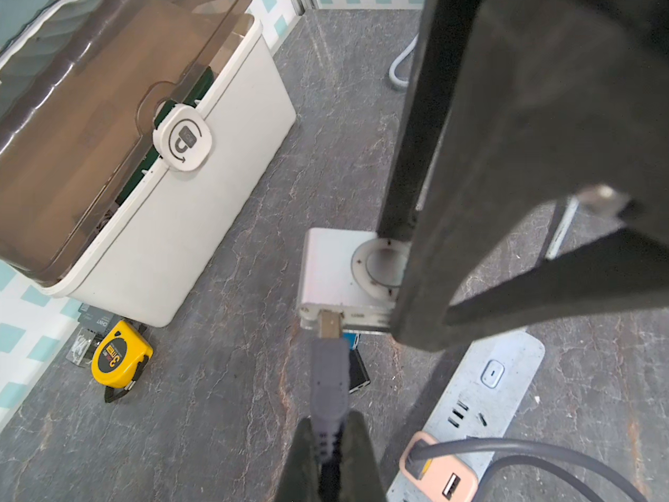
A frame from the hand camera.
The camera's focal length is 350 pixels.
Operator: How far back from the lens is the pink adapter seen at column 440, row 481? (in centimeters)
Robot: 20.5
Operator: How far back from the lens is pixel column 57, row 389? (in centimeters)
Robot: 41.0
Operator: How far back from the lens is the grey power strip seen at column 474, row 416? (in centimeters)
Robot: 25.3
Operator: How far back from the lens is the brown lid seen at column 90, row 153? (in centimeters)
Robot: 27.5
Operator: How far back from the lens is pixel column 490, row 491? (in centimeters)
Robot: 25.5
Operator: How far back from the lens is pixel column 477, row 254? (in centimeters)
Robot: 6.1
